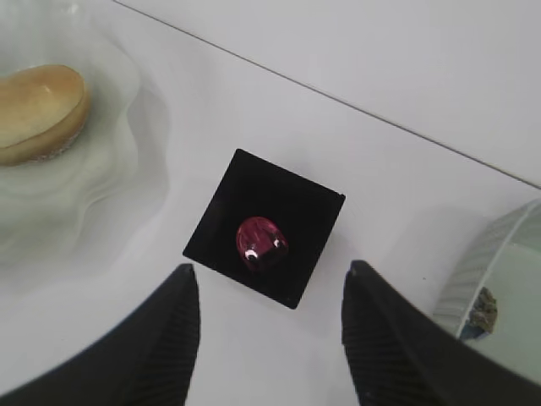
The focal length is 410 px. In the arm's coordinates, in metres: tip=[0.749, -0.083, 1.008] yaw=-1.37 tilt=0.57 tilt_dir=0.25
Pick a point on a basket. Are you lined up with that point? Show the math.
Basket: at (499, 280)
Spot straight below the gripper: (270, 260)
Offset right in the image ≈ 0.181 m
Offset up in the image ≈ -0.019 m
Image right, in the arm's axes = (cos(yaw), sin(yaw)) = (cos(-1.37), sin(-1.37)) = (0.199, -0.980)
Image up, in the arm's axes = (-sin(yaw), cos(yaw)) = (0.980, 0.199)
Move = offset right × image right + offset up × image up = 0.181 × (0.199, -0.980) + (-0.019) × (0.980, 0.199) = (0.017, -0.181) m
New position = tip + move = (0.749, -0.083) + (0.017, -0.181) = (0.766, -0.264) m
Distance to move = √(0.017² + (-0.181)²) = 0.182 m
Lined up (within 0.02 m)? 0.182 ≥ 0.02, so no
